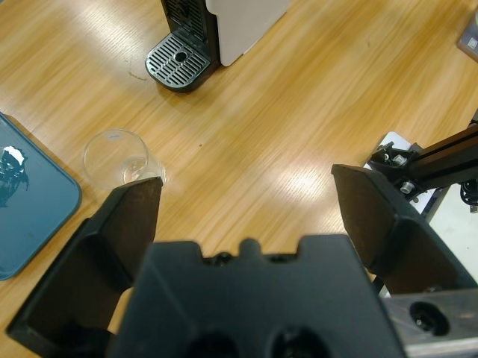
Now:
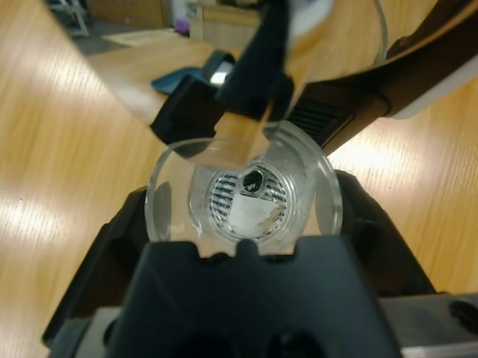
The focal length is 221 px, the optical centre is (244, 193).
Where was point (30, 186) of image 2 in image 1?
[68, 26]
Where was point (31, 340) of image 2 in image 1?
[21, 97]
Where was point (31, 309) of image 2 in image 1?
[32, 82]
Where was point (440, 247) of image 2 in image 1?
[255, 131]
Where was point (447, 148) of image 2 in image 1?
[277, 91]
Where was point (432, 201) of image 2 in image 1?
[260, 110]
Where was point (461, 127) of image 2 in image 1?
[289, 85]
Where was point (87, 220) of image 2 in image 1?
[90, 51]
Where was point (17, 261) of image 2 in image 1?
[39, 57]
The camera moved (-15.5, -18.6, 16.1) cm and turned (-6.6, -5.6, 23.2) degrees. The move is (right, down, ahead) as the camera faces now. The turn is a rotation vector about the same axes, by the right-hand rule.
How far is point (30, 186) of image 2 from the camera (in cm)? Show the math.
Same point in image 1: (68, 26)
Lens distortion: too large to triangulate
Depth by eye ≈ 20.8 cm
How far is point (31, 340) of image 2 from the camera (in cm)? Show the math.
Same point in image 1: (21, 97)
Lens distortion: too large to triangulate
Depth by eye ≈ 20.0 cm
